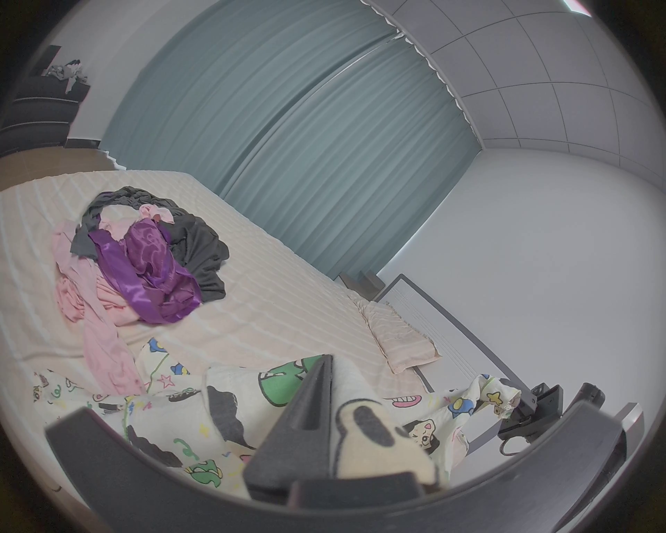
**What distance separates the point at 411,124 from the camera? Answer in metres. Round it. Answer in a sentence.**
Looking through the camera, the point at 411,124 is about 1.38 m away.

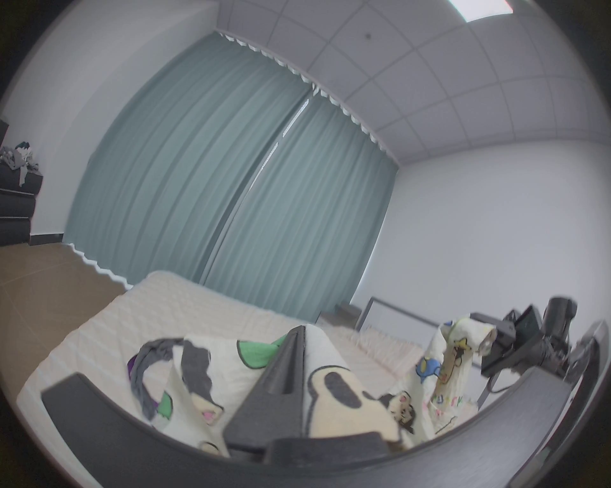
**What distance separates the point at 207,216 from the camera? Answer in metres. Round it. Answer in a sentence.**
Looking through the camera, the point at 207,216 is about 1.26 m away.

